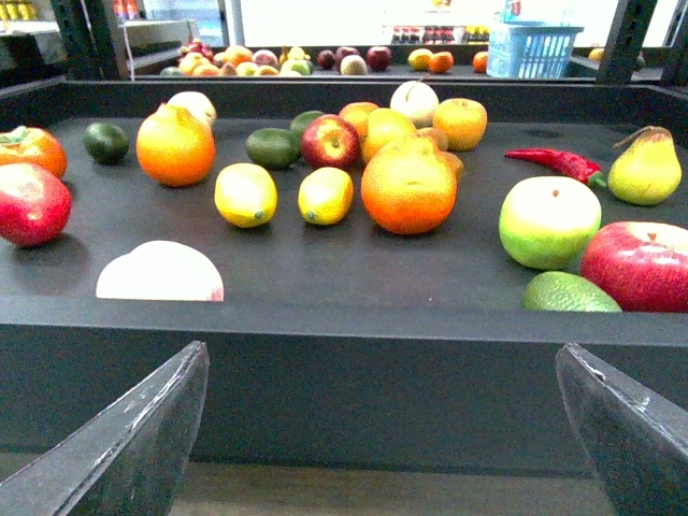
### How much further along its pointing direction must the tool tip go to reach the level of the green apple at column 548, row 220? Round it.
0.24 metres

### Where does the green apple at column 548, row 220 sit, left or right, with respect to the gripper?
right

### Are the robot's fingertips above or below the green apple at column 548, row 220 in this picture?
below

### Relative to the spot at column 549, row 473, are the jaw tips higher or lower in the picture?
higher

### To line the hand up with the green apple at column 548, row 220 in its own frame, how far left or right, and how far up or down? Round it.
right 0.15 metres and down 0.07 metres

